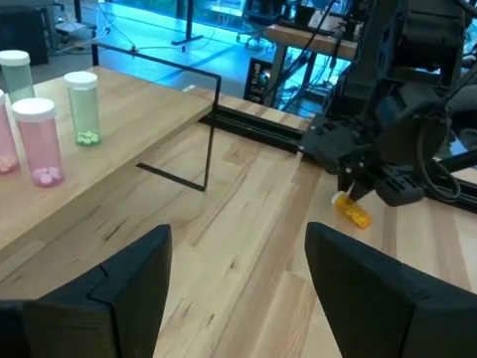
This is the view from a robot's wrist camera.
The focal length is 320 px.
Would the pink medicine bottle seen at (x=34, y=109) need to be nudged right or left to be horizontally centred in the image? right
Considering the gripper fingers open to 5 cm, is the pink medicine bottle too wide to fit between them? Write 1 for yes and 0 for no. 0
